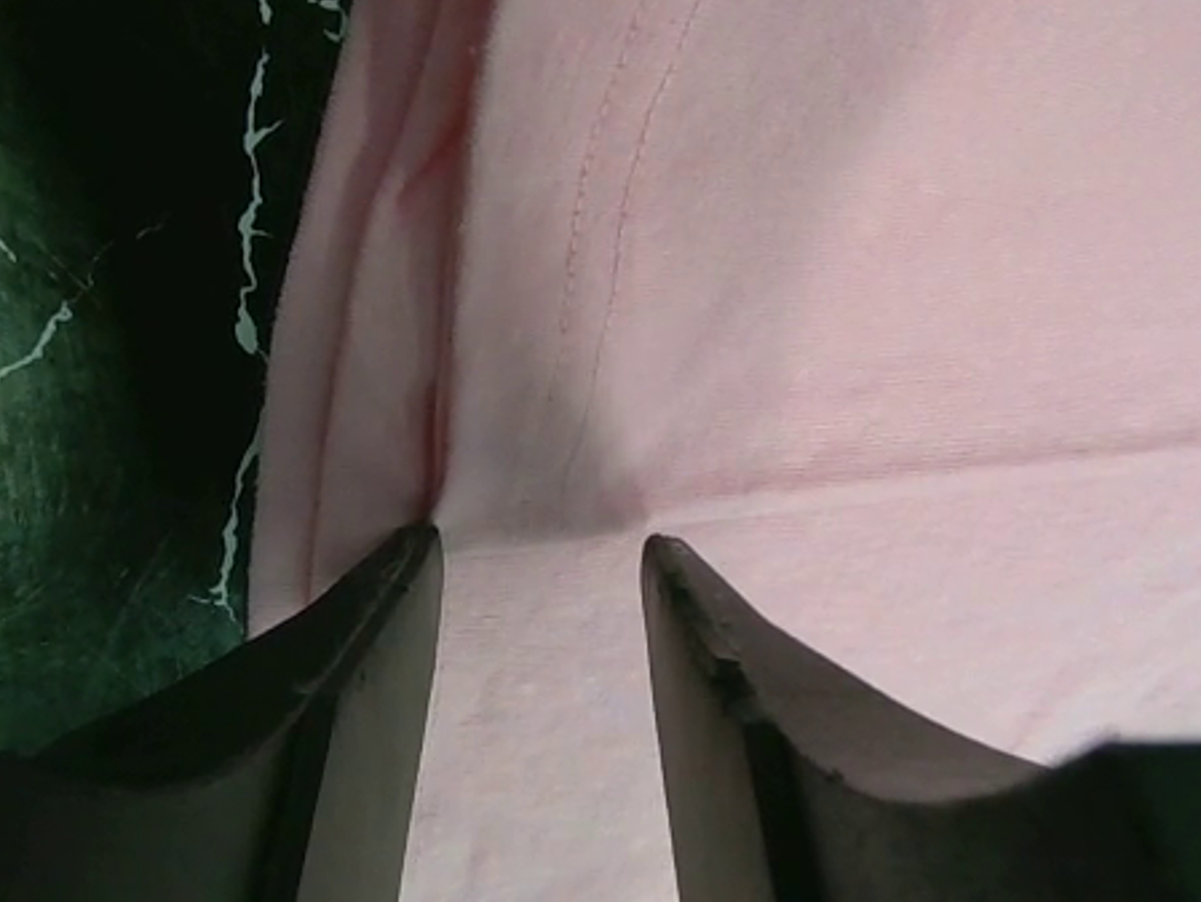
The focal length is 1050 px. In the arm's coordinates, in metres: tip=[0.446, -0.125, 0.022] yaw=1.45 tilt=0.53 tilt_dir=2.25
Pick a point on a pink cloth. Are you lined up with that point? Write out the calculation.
Pink cloth: at (854, 183)
Spot straight below the gripper: (519, 535)
Error right in the image: about 0.048 m
Error up in the image: about 0.049 m
Image right, in the arm's axes = (cos(yaw), sin(yaw)) = (cos(1.45), sin(1.45)) = (0.121, 0.993)
Image up, in the arm's axes = (-sin(yaw), cos(yaw)) = (-0.993, 0.121)
Move = error right * image right + error up * image up = 0.048 * (0.121, 0.993) + 0.049 * (-0.993, 0.121) = (-0.043, 0.054) m
New position = tip + move = (0.446, -0.125) + (-0.043, 0.054) = (0.403, -0.071) m
Length of the move = sqrt((-0.043)^2 + 0.054^2) = 0.069 m
Lined up (within 0.02 m)? 0.069 >= 0.02, so no
